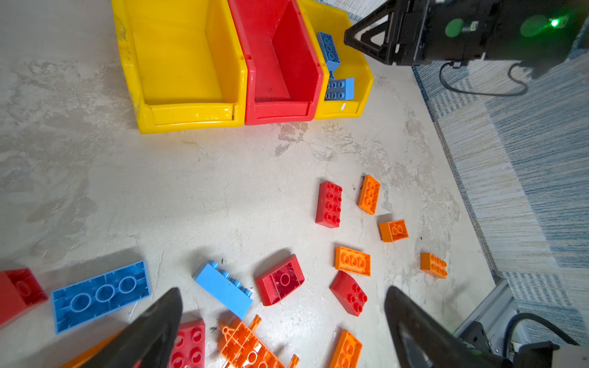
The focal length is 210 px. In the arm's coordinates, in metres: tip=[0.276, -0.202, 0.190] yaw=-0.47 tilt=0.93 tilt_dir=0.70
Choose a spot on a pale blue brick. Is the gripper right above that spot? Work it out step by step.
Pale blue brick: at (223, 290)
Going straight down, the gripper lands at: (221, 277)
Offset right in the picture ≈ 0.003 m
Offset up in the picture ≈ -0.012 m
Picture right, in the arm's axes = (cos(yaw), sin(yaw)) = (cos(-0.47), sin(-0.47)) = (0.892, -0.453)
Picture up, in the arm's axes = (-sin(yaw), cos(yaw)) = (0.453, 0.892)
Move = offset right × picture right + offset up × picture up = 0.003 × (0.892, -0.453) + (-0.012) × (0.453, 0.892) = (-0.003, -0.012) m
Goal = tip + move = (0.276, -0.202) + (-0.003, -0.012) = (0.273, -0.214) m
Length of the move = √((-0.003)² + (-0.012)²) = 0.012 m
Lined up (within 0.02 m)? 0.012 < 0.02, so yes
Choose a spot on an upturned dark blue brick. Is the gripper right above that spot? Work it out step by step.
Upturned dark blue brick: at (100, 293)
Going straight down, the gripper lands at: (221, 277)
Offset right in the picture ≈ -0.099 m
Offset up in the picture ≈ -0.010 m
Picture right, in the arm's axes = (cos(yaw), sin(yaw)) = (cos(-0.47), sin(-0.47)) = (0.892, -0.453)
Picture up, in the arm's axes = (-sin(yaw), cos(yaw)) = (0.453, 0.892)
Move = offset right × picture right + offset up × picture up = -0.099 × (0.892, -0.453) + (-0.010) × (0.453, 0.892) = (-0.093, 0.036) m
Goal = tip + move = (0.276, -0.202) + (-0.093, 0.036) = (0.183, -0.166) m
Length of the move = √((-0.093)² + 0.036²) = 0.100 m
Lined up (within 0.02 m)? 0.100 ≥ 0.02, so no
